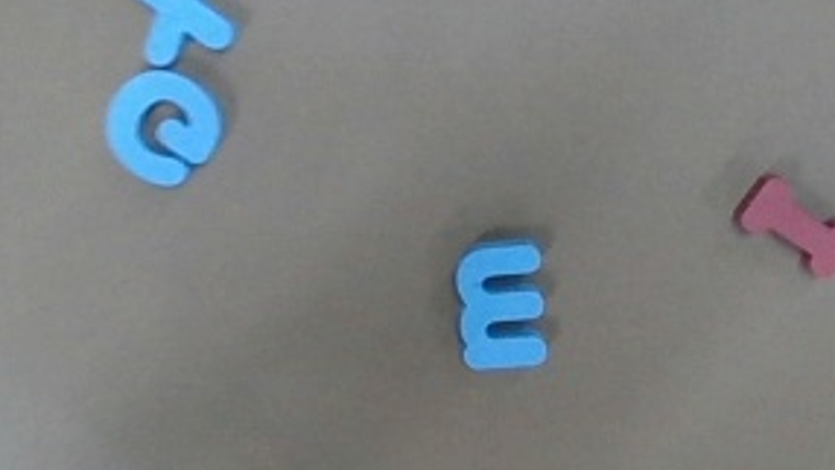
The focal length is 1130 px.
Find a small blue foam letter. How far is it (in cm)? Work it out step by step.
Location: (512, 348)
Endpoints: (497, 243), (505, 369)
Size in the image = √((505 - 497)² + (369 - 243)²) = 126 px
True size ≈ 3.7 cm
Depth = focal length × true size / size in the image = 1130 × 3.7 / 126 = 33.2 cm
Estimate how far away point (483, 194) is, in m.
0.327
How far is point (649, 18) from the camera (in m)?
0.313
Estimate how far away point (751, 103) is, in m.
0.316
